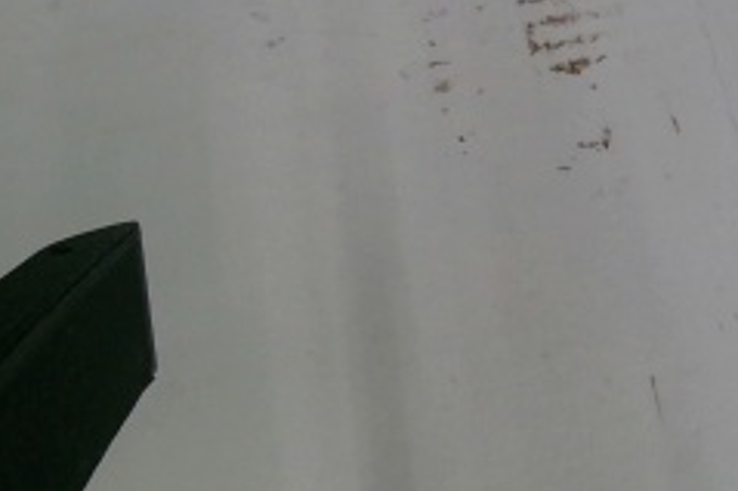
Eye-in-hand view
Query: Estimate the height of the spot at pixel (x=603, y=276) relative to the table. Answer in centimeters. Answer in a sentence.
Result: It's 0.0 cm up.
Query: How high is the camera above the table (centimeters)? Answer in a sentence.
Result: It's 24.4 cm up.
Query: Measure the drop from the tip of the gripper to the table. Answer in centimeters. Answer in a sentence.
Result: I'd estimate 13.4 cm.
